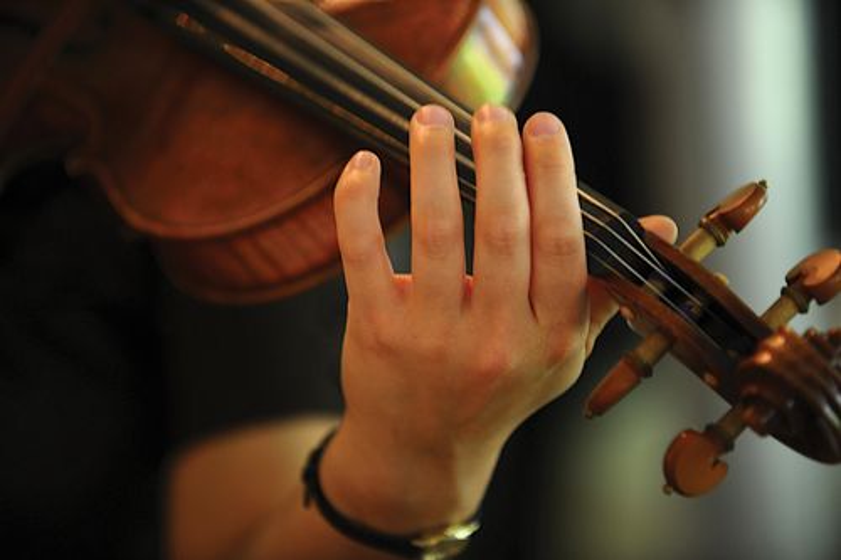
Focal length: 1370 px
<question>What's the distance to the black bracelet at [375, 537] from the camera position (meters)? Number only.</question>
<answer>0.511</answer>
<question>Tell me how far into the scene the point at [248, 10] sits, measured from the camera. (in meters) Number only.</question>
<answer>0.494</answer>
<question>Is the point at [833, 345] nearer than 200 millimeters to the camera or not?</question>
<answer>No</answer>
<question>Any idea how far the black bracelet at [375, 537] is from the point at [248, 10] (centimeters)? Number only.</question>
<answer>19.9</answer>
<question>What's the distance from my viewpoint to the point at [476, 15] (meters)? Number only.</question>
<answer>0.494</answer>
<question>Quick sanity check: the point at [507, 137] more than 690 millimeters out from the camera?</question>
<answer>No</answer>
